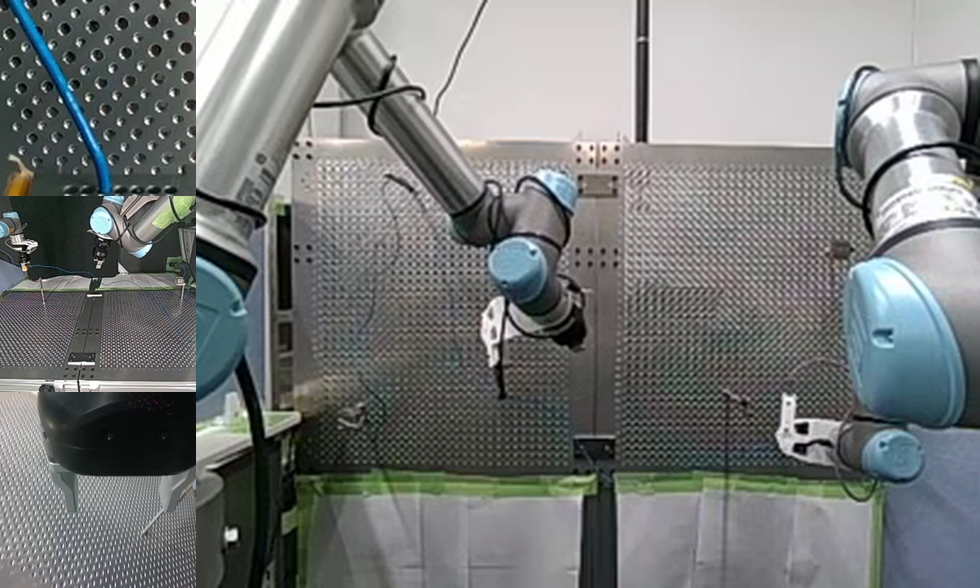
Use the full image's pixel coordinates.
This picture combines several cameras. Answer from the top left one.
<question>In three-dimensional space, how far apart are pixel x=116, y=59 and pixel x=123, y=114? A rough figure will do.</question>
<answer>4 centimeters</answer>
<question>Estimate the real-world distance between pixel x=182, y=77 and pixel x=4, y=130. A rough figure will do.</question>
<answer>14 centimeters</answer>
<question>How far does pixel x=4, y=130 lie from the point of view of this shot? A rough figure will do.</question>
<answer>41 centimeters</answer>
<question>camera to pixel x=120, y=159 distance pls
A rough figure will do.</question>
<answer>39 centimeters</answer>
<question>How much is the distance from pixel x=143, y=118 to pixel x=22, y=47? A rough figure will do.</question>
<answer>10 centimeters</answer>
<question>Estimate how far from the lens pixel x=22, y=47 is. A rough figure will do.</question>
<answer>38 centimeters</answer>
